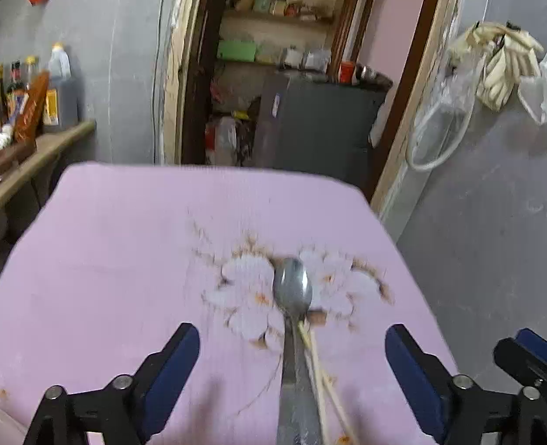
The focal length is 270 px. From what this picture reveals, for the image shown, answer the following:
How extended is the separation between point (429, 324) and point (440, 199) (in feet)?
2.171

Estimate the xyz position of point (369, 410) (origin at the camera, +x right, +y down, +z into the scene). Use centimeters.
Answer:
(6.8, 13.4, 15.0)

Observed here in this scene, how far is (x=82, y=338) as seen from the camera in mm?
161

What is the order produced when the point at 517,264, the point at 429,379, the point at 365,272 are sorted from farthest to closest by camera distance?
the point at 517,264 → the point at 365,272 → the point at 429,379

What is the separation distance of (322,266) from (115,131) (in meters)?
0.696

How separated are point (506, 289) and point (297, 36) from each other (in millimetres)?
1985

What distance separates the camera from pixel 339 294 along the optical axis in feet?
0.823

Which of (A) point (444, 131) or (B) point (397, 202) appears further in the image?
(B) point (397, 202)

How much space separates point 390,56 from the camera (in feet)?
3.592

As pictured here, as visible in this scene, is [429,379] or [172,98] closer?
[429,379]

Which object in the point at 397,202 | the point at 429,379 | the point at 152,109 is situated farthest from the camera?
the point at 397,202

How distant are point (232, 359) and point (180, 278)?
9.4 centimetres

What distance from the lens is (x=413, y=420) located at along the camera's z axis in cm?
14.1

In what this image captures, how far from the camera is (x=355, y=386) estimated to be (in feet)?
0.550

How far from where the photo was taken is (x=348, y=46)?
5.017 feet

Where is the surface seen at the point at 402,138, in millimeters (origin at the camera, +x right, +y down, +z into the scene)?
(408, -285, 774)

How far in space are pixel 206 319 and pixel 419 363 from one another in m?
0.172

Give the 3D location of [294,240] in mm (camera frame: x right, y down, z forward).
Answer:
(24, 21, 308)

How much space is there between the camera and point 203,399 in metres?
0.148

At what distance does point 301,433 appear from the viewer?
13.4 centimetres

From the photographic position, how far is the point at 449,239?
2.276 feet

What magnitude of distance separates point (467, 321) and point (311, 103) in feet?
3.152

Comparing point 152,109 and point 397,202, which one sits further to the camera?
point 397,202
